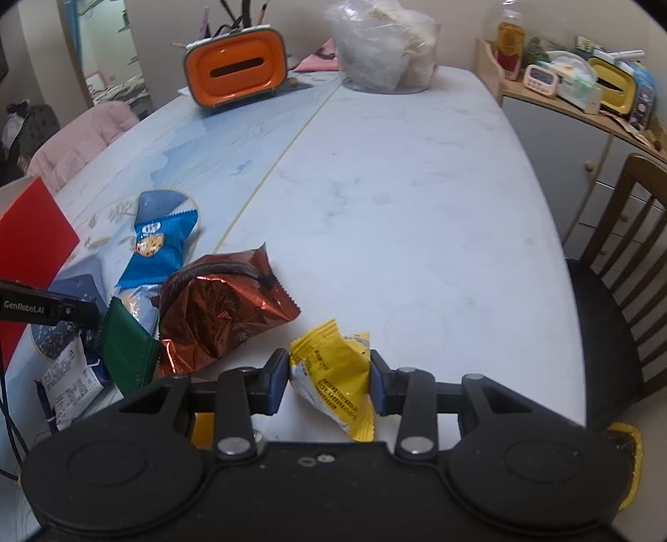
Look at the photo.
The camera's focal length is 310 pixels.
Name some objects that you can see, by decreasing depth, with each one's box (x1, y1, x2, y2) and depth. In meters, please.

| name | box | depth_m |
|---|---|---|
| white digital clock | [523, 64, 559, 97] | 0.438 |
| clear plastic container | [326, 0, 439, 93] | 0.415 |
| blue snack packet | [116, 210, 198, 288] | 0.217 |
| brown foil snack packet | [160, 245, 300, 376] | 0.161 |
| green snack packet | [99, 297, 160, 396] | 0.160 |

